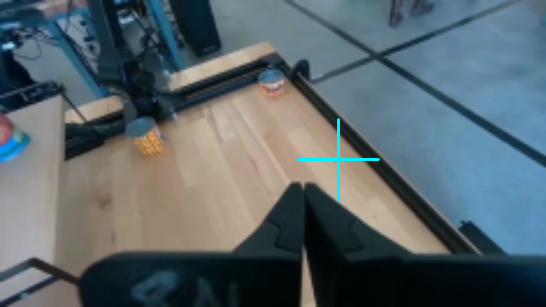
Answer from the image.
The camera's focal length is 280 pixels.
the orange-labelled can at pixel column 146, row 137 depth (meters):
0.59
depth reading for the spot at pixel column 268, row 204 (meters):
0.50
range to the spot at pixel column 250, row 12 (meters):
3.20
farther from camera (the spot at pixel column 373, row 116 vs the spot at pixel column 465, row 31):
spot at pixel column 465, row 31
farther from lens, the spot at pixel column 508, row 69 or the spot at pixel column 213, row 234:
spot at pixel column 508, row 69
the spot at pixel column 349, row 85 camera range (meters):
2.06
